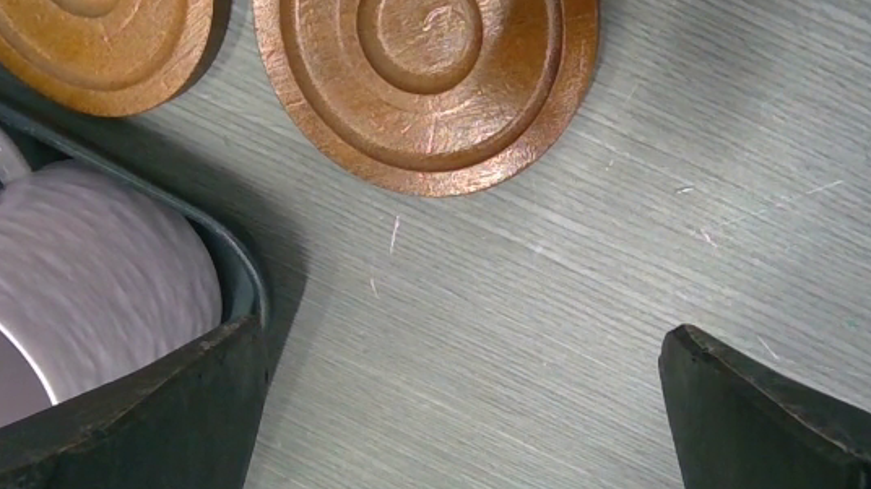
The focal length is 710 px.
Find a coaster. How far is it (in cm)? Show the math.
Location: (429, 0)
Edge pixels: (255, 25), (597, 25)
Size in pixels = 597 - 255 = 342 px
Physical size ~ 10.8 cm
Depth = focal length * physical size / size in pixels = 710 * 10.8 / 342 = 22.4 cm
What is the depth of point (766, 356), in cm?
24.6
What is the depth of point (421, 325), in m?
0.277
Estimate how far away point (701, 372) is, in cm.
12.3
